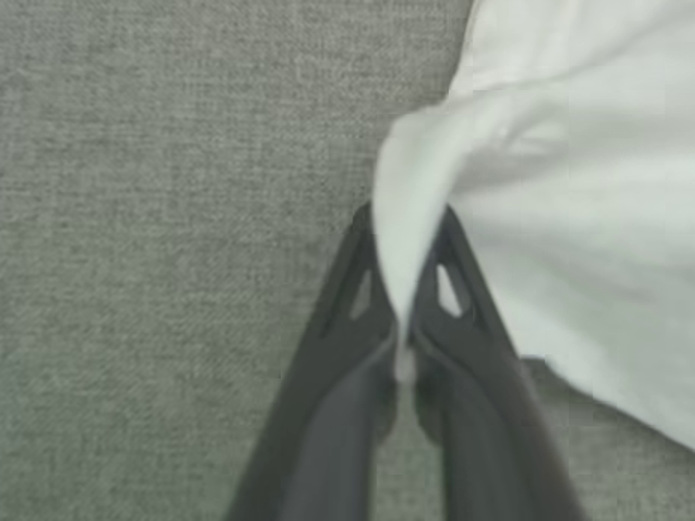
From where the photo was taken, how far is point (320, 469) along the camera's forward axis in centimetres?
6.9

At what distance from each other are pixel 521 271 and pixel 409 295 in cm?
5.3

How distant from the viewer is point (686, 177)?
13.1 centimetres

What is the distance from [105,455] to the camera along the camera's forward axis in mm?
128

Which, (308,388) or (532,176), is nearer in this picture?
(308,388)

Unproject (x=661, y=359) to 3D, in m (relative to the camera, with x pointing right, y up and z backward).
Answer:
(0.059, -0.018, -0.137)

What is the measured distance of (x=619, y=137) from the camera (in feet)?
0.439

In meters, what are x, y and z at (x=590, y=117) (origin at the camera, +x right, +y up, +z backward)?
(0.046, 0.027, -0.133)

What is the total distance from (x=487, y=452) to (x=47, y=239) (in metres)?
0.093

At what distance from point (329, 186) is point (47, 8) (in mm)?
66

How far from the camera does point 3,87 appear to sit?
13.6 centimetres

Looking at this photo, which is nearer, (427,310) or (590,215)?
(427,310)

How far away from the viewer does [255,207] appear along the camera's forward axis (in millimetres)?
136

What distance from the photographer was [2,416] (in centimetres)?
12.7

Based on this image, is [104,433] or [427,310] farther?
[104,433]

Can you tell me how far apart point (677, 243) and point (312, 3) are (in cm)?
8.4

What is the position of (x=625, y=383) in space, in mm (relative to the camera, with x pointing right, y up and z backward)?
(52, -23, -137)

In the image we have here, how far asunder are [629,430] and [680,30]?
7.9 centimetres

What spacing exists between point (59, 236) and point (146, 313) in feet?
0.069

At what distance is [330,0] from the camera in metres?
0.145

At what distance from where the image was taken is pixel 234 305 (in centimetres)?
13.3
